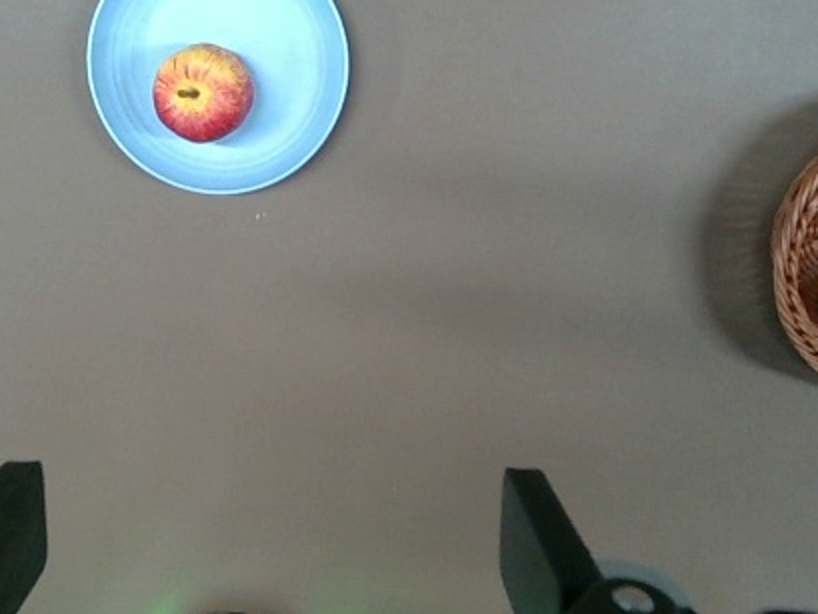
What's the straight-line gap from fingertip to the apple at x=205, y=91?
About 428mm.

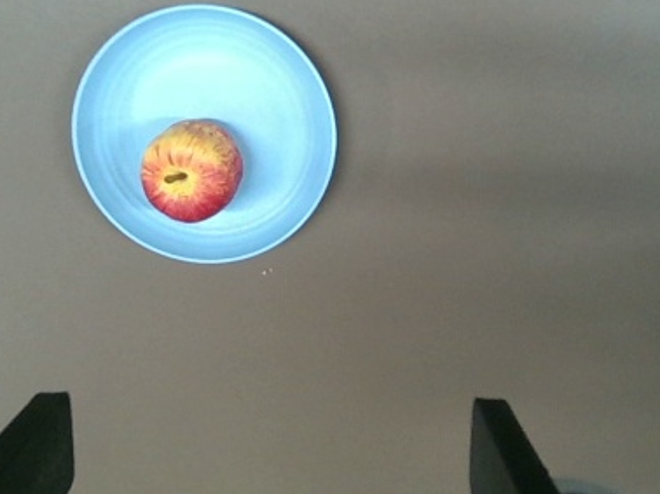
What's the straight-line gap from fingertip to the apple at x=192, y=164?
About 326mm.

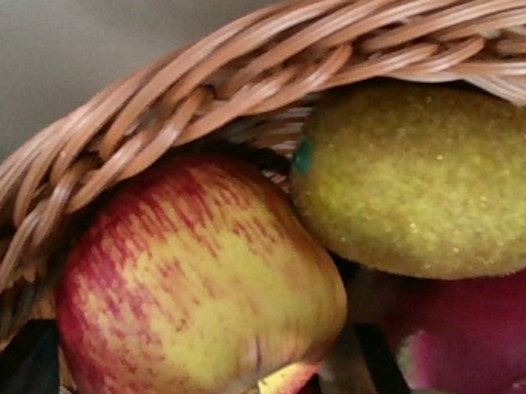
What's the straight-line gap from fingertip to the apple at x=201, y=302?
About 52mm.

